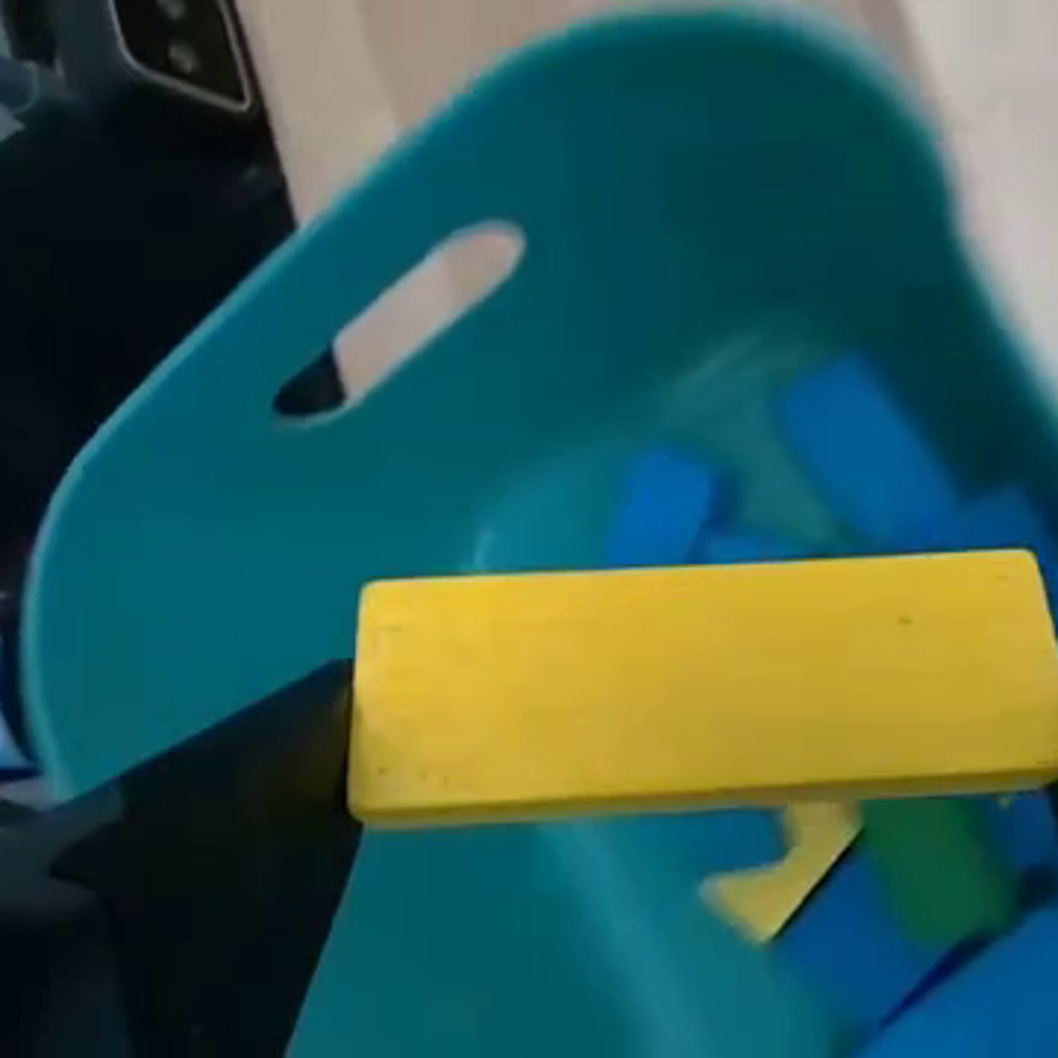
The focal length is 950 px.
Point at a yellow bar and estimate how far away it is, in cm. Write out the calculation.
Pixel: (844, 677)
Endpoints: (703, 569), (716, 804)
Span in the image = sqrt((716 - 703)^2 + (804 - 569)^2) = 235 px
Real span: about 2.4 cm
Distance from the camera = focal length * real span / span in the image = 950 * 2.4 / 235 = 9.7 cm
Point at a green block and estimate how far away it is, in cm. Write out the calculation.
Pixel: (944, 871)
Endpoints: (881, 887), (992, 841)
Span in the image = sqrt((992 - 881)^2 + (887 - 841)^2) = 120 px
Real span: about 2.6 cm
Distance from the camera = focal length * real span / span in the image = 950 * 2.6 / 120 = 20.6 cm
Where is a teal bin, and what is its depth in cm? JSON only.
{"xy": [695, 148], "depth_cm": 14.9}
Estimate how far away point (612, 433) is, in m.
0.247
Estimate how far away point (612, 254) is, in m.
0.179
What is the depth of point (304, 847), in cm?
8.4
